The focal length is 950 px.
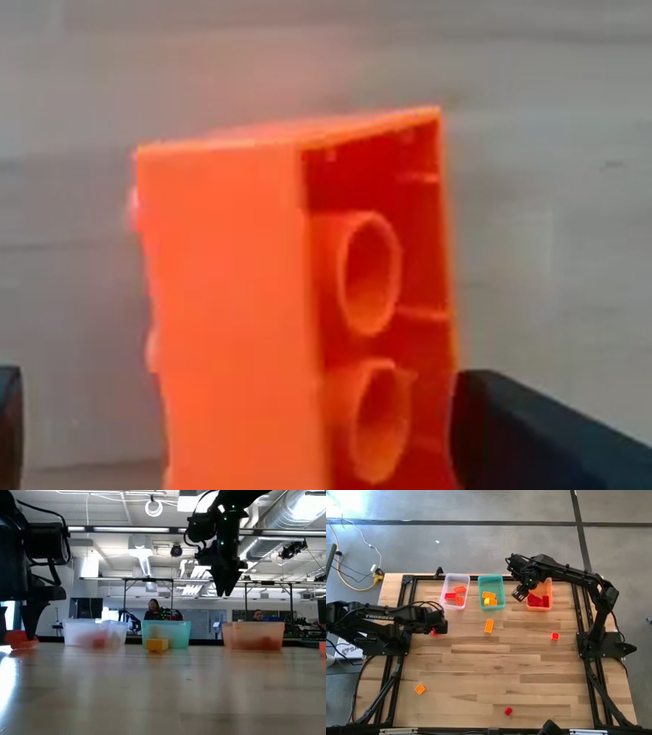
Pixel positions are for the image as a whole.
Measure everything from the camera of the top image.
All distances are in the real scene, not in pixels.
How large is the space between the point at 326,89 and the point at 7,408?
57 millimetres

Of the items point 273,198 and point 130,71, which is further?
point 130,71

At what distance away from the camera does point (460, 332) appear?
132 mm

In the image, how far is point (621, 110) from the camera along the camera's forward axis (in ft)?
0.434

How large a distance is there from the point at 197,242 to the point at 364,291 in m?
0.018

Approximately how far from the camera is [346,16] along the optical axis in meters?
0.121

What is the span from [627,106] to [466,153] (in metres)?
0.022

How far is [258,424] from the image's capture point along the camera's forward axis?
0.302ft

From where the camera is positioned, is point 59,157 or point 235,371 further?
point 59,157

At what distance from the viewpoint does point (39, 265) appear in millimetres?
117

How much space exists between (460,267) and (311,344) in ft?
0.151

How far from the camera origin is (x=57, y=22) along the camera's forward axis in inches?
4.44

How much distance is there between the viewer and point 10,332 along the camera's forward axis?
117 millimetres

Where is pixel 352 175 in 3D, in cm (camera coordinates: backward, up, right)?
(-10.0, 0.7, 0.2)

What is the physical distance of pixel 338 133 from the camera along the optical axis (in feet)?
0.304

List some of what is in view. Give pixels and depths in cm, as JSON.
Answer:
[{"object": "orange-red block", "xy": [307, 420], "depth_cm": 9.0}]

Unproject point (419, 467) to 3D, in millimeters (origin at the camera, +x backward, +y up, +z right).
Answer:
(-107, -24, 10)

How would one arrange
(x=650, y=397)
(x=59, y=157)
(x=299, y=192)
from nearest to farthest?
(x=299, y=192) < (x=59, y=157) < (x=650, y=397)
